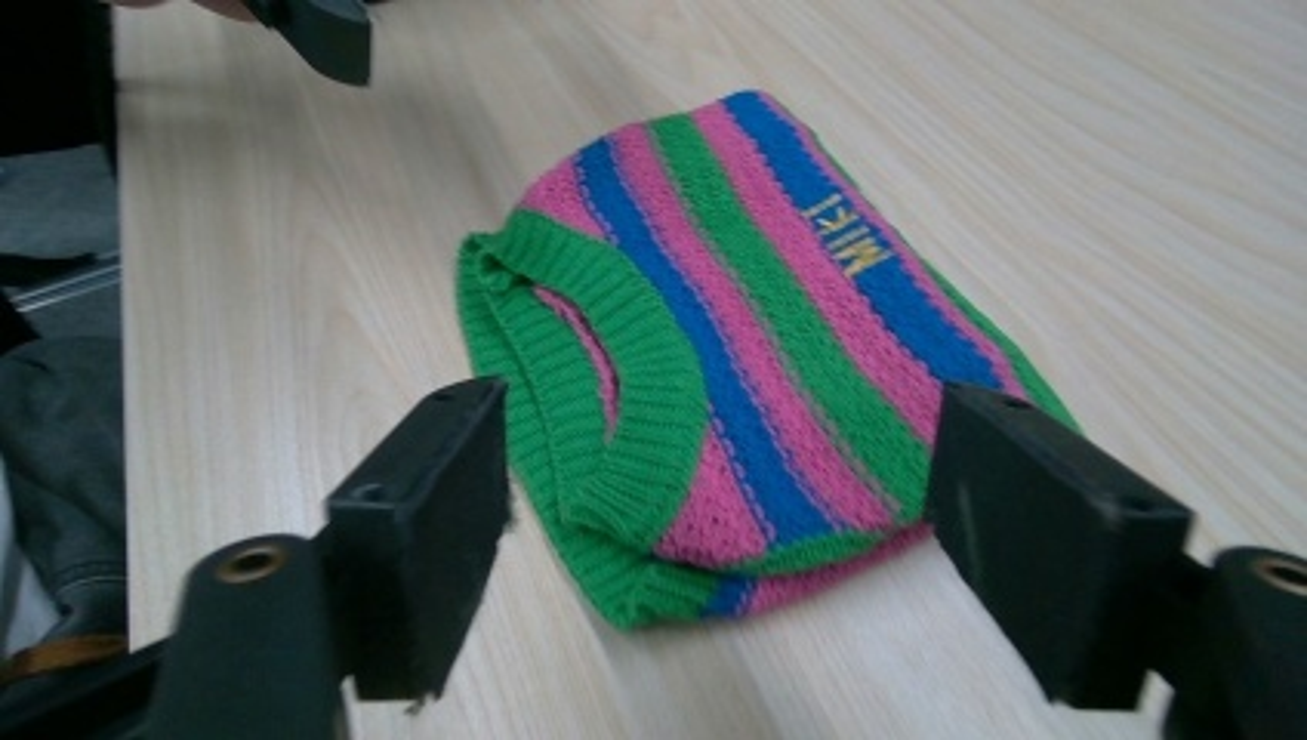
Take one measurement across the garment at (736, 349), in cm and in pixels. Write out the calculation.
True size ≈ 13.0 cm
Endpoints: (529, 494), (899, 237)
Apparent size = sqrt((899 - 529)^2 + (494 - 237)^2) = 450 px
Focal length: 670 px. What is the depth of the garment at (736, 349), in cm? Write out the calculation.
Distance = focal length * true size / apparent size = 670 * 13.0 / 450 = 19.4 cm
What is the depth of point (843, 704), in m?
0.152
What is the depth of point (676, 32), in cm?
31.6
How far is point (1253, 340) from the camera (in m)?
0.200
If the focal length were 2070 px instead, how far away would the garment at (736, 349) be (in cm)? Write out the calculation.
Distance = focal length * true size / apparent size = 2070 * 13.0 / 450 = 59.8 cm
